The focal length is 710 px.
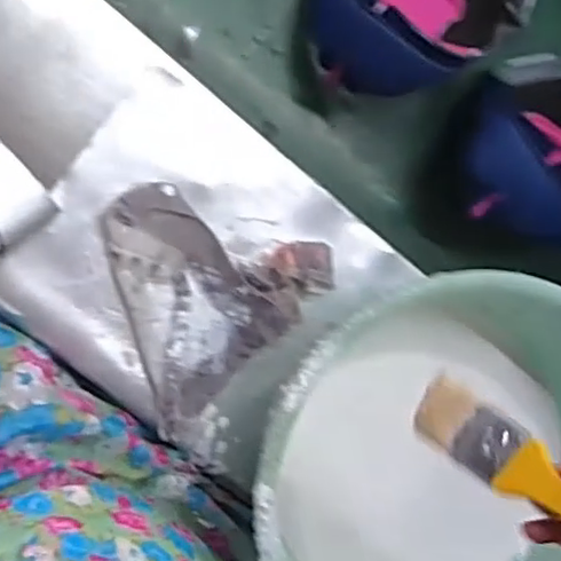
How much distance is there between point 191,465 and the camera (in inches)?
23.84

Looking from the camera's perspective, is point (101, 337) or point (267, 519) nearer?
point (267, 519)

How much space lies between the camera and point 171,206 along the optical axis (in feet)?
1.857

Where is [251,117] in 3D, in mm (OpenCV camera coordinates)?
(-29, -138, 609)

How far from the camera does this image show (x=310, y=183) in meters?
0.603

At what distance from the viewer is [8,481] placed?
1.570 feet

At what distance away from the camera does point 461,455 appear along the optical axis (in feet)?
1.357

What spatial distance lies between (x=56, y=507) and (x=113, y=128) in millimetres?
290

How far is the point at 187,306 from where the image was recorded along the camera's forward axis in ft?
1.908

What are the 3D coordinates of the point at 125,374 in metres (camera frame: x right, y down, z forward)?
(-0.129, 0.077, 0.573)

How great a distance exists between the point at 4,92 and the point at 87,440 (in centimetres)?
28.1

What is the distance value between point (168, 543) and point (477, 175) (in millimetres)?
378

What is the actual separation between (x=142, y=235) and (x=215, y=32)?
0.186m

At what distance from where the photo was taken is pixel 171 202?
0.565 meters

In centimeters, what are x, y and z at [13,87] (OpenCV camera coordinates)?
(-21.0, -15.1, 52.8)

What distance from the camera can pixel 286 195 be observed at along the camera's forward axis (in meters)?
0.602

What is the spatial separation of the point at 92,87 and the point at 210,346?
0.754ft

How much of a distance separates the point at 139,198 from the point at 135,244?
0.121 ft

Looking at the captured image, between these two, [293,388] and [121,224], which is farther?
[121,224]

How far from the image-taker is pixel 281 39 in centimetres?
62.0
